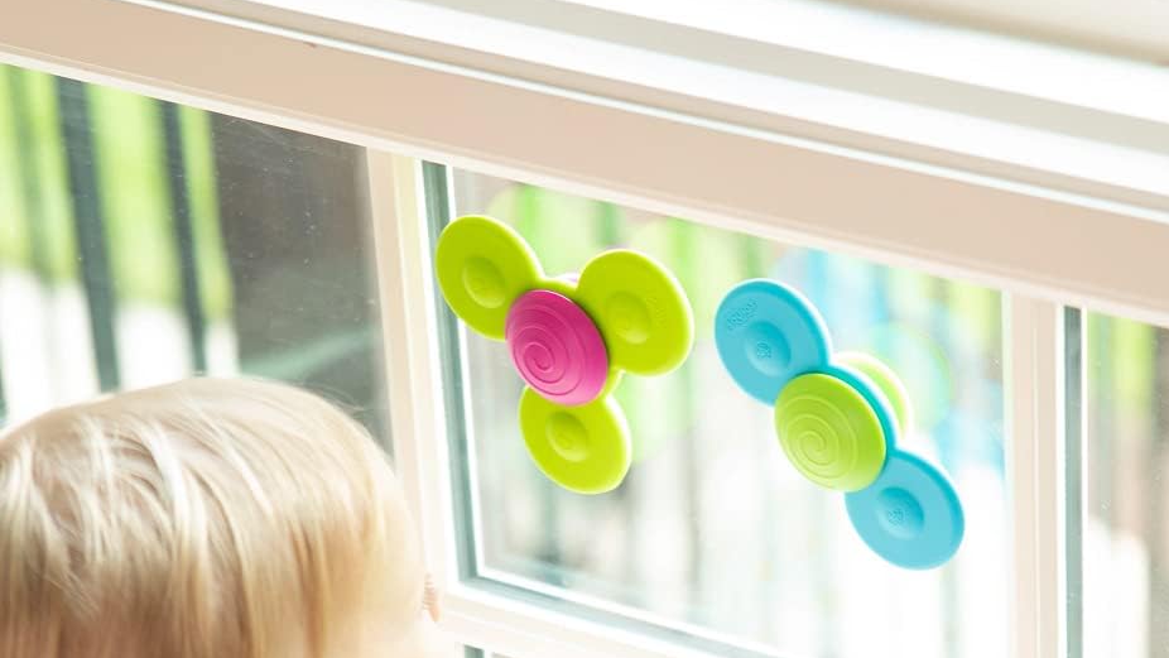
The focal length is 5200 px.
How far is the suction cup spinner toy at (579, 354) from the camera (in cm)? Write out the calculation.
Opposite edges: (603, 251), (601, 494)
True size ≈ 8.2 cm
Size in pixels = √((603 − 601)² + (494 − 251)²) = 243 px
Depth = focal length × true size ÷ size in pixels = 5200 × 8.2 ÷ 243 = 175.5 cm
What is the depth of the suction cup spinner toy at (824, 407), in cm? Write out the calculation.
Opposite edges: (724, 296), (959, 550)
True size ≈ 11.4 cm
Size in pixels = √((959 − 724)² + (550 − 296)²) = 346 px
Depth = focal length × true size ÷ size in pixels = 5200 × 11.4 ÷ 346 = 171.3 cm
